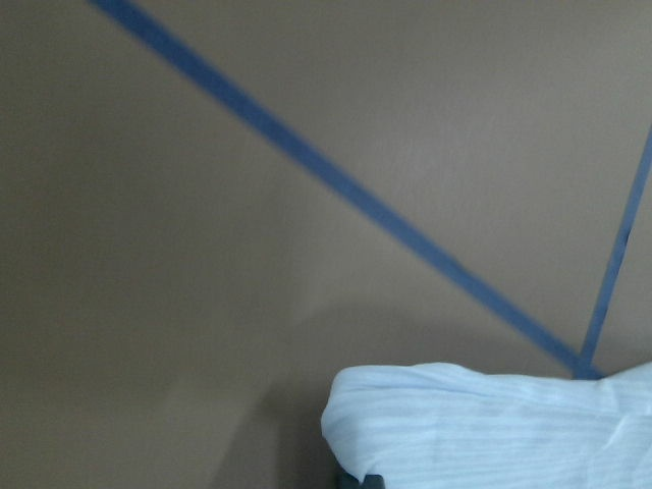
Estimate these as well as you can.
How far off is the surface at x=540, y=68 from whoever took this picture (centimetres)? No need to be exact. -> The depth is 29 cm.
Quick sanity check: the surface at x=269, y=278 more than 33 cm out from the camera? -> no
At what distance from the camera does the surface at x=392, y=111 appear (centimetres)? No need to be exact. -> It's about 24 cm away.
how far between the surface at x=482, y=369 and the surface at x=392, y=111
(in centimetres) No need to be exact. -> I get 14 cm.
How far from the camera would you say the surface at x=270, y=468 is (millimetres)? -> It's 184 mm away.
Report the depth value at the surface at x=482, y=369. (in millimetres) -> About 233 mm from the camera.
